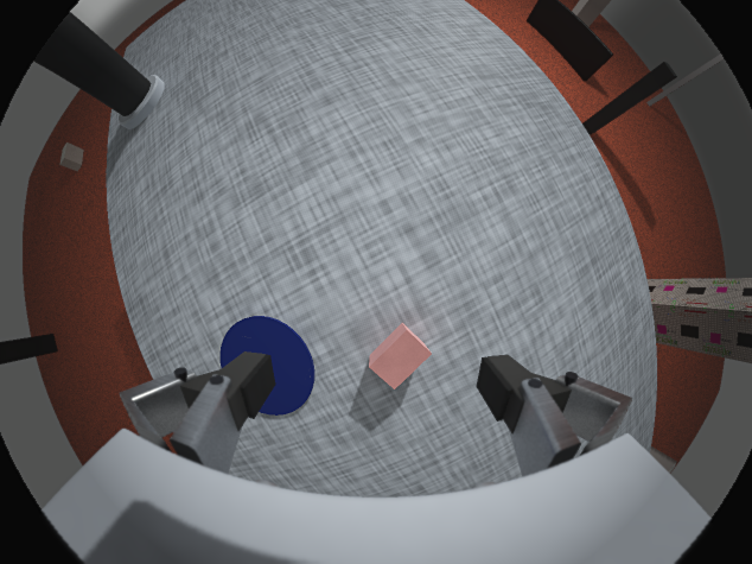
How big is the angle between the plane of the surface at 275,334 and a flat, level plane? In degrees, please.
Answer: 0
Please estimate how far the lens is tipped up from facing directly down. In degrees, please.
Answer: 0
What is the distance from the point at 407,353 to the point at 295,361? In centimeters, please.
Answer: 9.4
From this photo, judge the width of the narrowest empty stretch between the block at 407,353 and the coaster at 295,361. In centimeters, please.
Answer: 4.8
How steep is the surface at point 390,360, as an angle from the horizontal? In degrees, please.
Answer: 0
